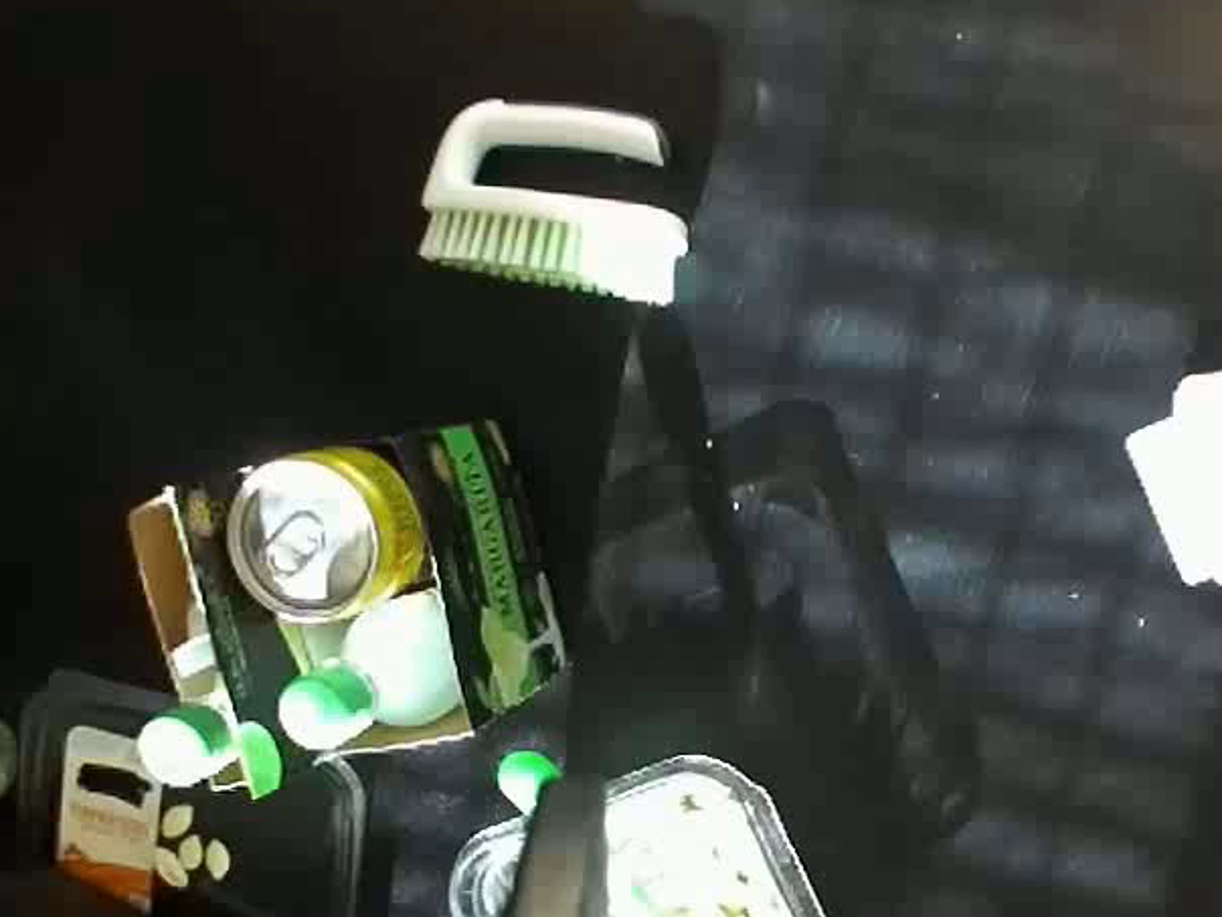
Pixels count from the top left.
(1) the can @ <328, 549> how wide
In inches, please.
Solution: 2.5 inches
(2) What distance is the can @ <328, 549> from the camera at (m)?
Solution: 0.498 metres
